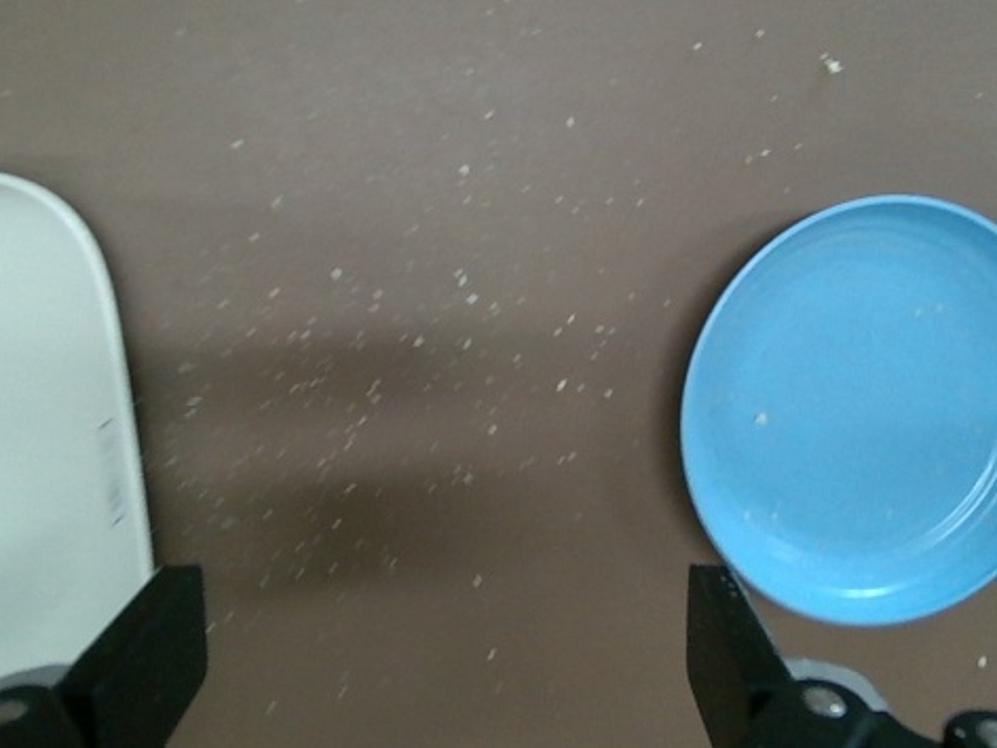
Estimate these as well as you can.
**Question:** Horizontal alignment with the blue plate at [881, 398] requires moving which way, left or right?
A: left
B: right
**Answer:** B

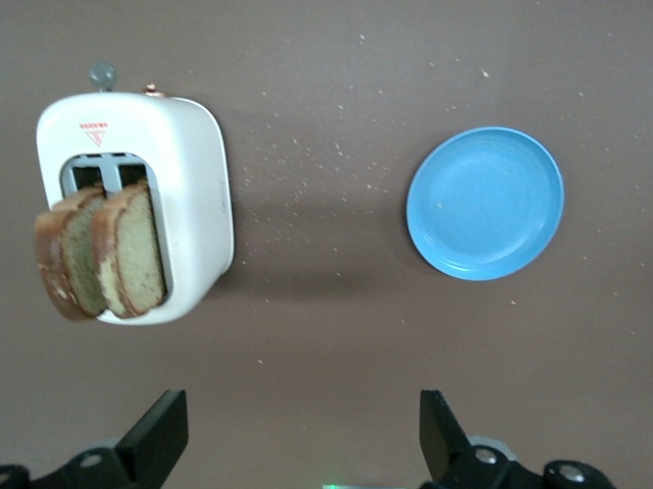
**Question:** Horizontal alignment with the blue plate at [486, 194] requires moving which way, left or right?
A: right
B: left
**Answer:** A

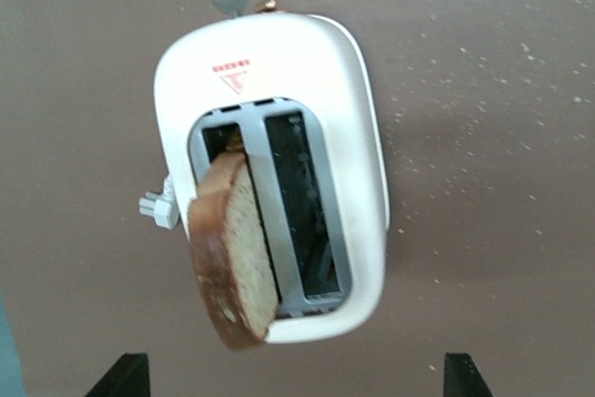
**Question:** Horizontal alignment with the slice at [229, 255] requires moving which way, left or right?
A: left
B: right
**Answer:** A

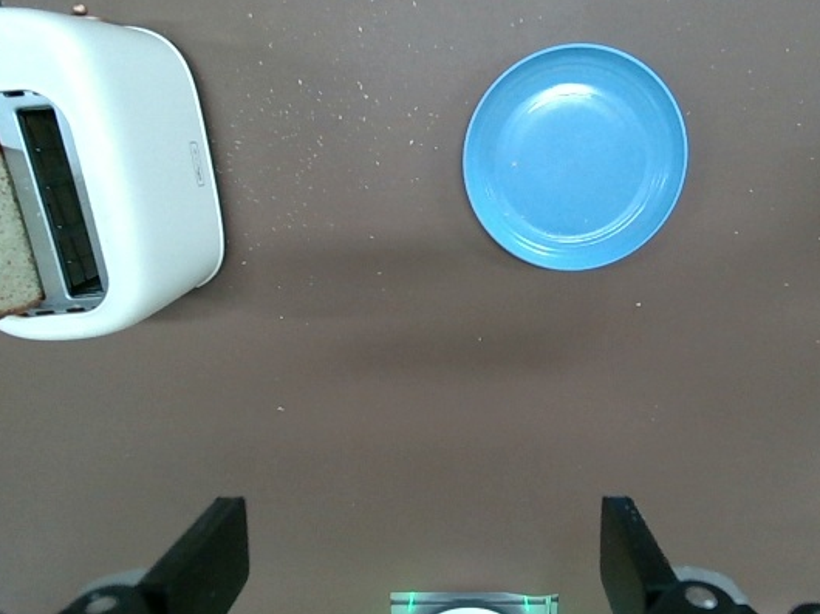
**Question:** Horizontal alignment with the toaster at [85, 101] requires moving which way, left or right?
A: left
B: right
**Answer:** A

